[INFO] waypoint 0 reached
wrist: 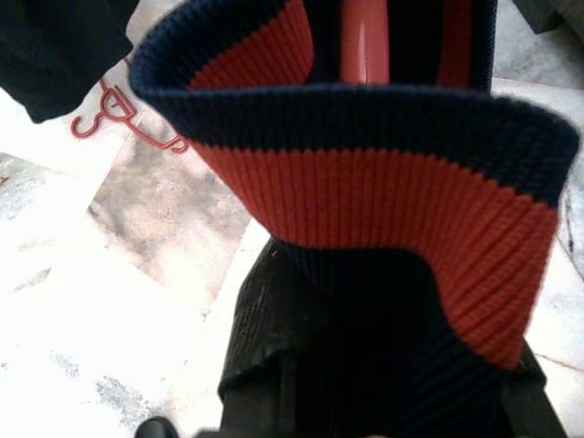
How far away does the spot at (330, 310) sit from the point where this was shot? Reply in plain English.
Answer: Maybe 6 cm.
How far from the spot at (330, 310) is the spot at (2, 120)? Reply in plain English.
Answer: Looks like 99 cm.
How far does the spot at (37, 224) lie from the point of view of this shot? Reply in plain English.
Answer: Estimated at 74 cm.
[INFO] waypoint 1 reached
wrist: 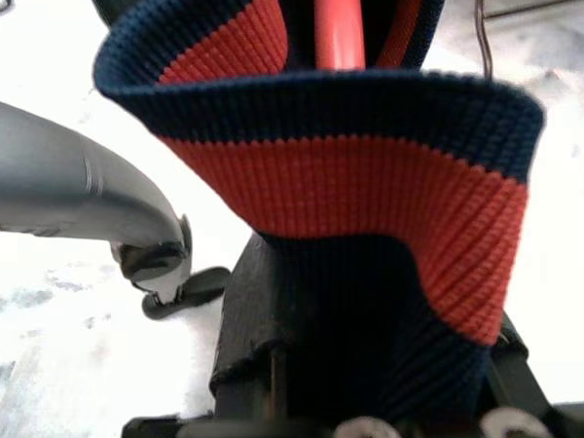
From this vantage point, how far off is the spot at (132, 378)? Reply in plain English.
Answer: Approximately 72 cm.
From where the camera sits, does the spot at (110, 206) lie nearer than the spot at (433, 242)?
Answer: no
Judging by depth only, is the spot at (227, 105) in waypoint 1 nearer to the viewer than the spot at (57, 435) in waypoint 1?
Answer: yes
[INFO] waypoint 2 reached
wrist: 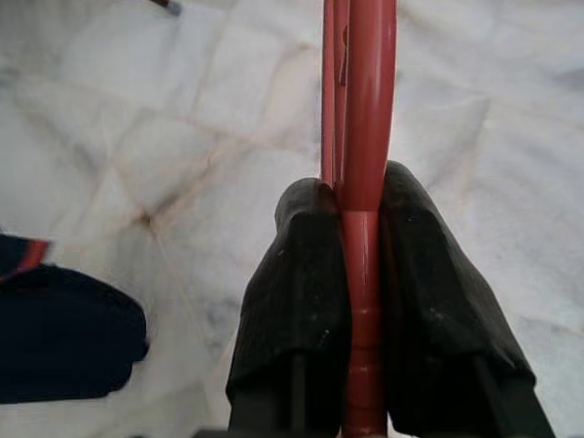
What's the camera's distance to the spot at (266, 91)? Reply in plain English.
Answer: Somewhere near 82 cm.
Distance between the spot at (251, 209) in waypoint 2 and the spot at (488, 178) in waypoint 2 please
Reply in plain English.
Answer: The distance is about 45 cm.
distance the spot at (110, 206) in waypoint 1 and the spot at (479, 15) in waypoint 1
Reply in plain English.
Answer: About 102 cm, straight-line.
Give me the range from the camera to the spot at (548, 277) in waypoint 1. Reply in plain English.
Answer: It's 84 cm away.
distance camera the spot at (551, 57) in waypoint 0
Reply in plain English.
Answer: Depth: 83 cm.
